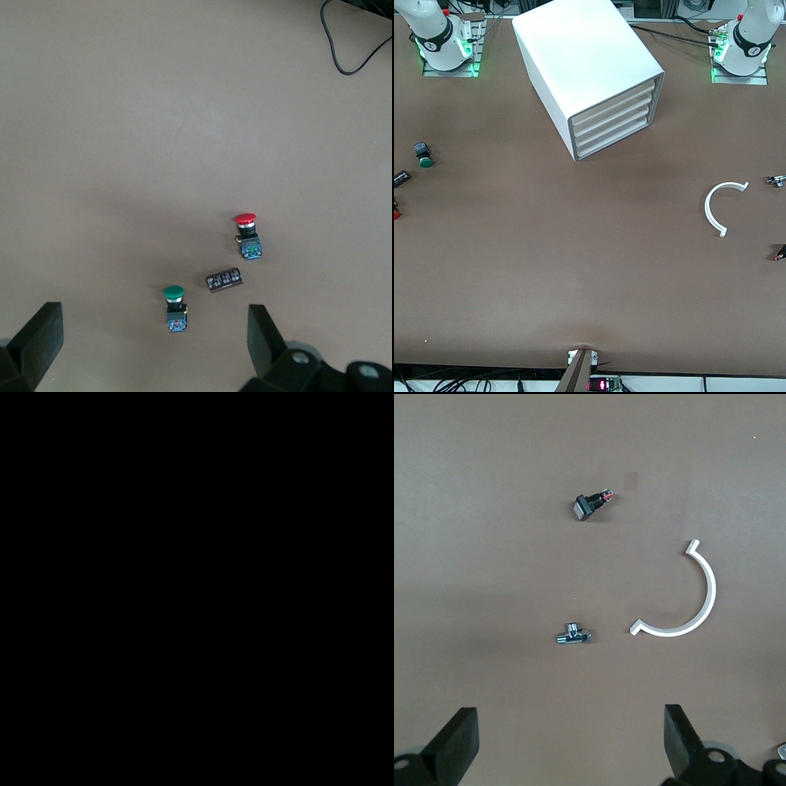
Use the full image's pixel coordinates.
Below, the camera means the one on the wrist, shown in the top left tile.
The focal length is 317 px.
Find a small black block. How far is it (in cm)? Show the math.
Pixel: (225, 282)
Edge pixels: (208, 285), (240, 274)
Span in pixels = √((240 - 208)² + (285 - 274)²) = 34 px
Actual span ≈ 6.1 cm
Distance from the camera = focal length · actual span / span in pixels = 317 · 6.1 / 34 = 56.9 cm
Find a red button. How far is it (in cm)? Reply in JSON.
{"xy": [245, 233], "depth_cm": 55.8}
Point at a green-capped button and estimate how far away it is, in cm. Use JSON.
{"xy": [175, 306], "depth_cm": 58.2}
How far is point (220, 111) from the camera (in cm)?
56.1
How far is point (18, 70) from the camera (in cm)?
56.9
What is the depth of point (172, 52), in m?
0.55
